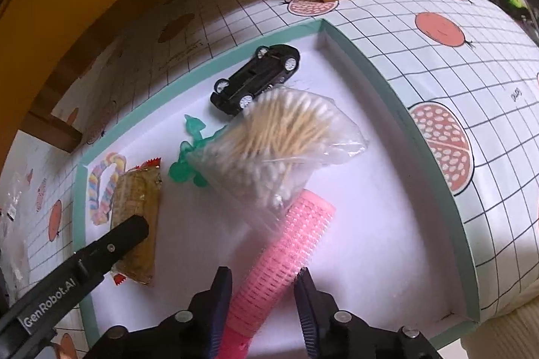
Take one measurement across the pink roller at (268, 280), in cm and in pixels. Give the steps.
True size ≈ 2.0 cm
Edges: (251, 269), (285, 291)
Apparent size = √((285 − 251)² + (291 − 269)²) = 40 px
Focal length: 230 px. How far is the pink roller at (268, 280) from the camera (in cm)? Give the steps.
Distance = focal length × true size / apparent size = 230 × 2.0 / 40 = 11.5 cm
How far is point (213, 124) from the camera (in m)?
0.169
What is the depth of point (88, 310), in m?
0.170
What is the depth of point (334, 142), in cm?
10.8
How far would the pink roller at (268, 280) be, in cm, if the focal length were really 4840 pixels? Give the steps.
Distance = focal length × true size / apparent size = 4840 × 2.0 / 40 = 242.0 cm
